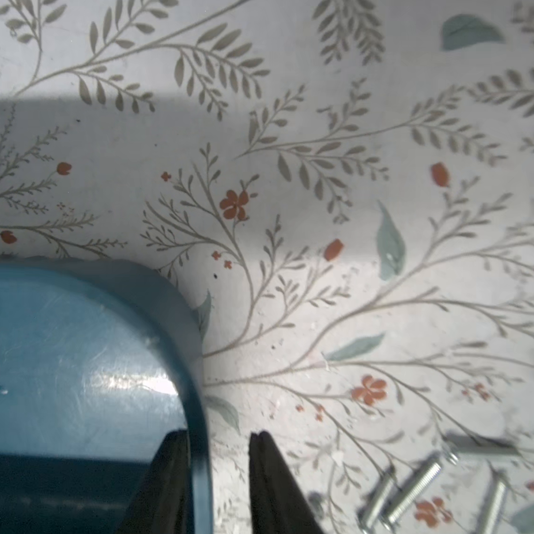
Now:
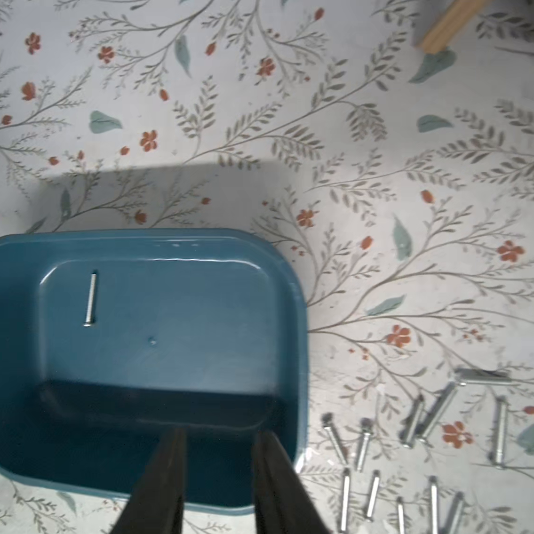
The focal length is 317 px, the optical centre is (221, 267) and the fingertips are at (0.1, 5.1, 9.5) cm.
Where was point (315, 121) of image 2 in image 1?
[254, 18]
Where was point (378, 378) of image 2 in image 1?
[335, 444]
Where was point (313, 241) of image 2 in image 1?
[247, 245]
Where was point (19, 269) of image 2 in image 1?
out of view
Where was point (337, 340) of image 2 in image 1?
[279, 393]
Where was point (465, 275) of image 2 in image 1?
[480, 306]
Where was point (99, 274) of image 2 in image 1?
out of view
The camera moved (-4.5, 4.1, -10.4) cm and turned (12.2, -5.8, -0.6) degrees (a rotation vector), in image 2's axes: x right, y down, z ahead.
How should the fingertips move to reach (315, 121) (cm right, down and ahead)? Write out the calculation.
In image 1: (254, 18)
Lens distortion: small
Corrected for the turn = (254, 18) rotated by (-12.2, 5.8, 0.6) degrees = (283, 111)
Shift in x = 283 - 315 = -32 px
Pixels from centre = 283 - 221 = 62 px
Depth = (focal length × move right - pixels from centre × move ahead) / shift = (317 × (-4.5) - 62 × (-10.4)) / (-32) = (-1426.5 - (-644.8)) / (-32) = -781.7 / (-32) = 24.4 cm
Right of the camera ≈ 7.3 cm
Down from the camera ≈ -10.5 cm
From the fingertips = (right, down, depth) - fingertips = (7.3, -10.5, 24.4) - (0.1, 5.1, 9.5) = (7.2, -15.6, 14.9) cm
Between the fingers? no
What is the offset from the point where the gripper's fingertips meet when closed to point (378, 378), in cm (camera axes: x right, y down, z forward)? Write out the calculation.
In image 1: (335, 444)
Lens distortion: small
Corrected for the turn = (335, 444) rotated by (-12.2, 5.8, 0.6) degrees = (393, 560)
Shift in y = 560 - 378 = 182 px
Pixels from centre = 560 - 267 = 293 px
Depth = (focal length × move down - pixels from centre × move ahead) / shift = (317 × 4.1 - 293 × (-10.4)) / 182 = (1299.7 - (-3047.2)) / 182 = 4346.9 / 182 = 23.9 cm
Right of the camera ≈ 11.9 cm
Down from the camera ≈ 7.9 cm
From the fingertips = (right, down, depth) - fingertips = (11.9, 7.9, 23.9) - (0.1, 5.1, 9.5) = (11.8, 2.8, 14.4) cm
Between the fingers? no
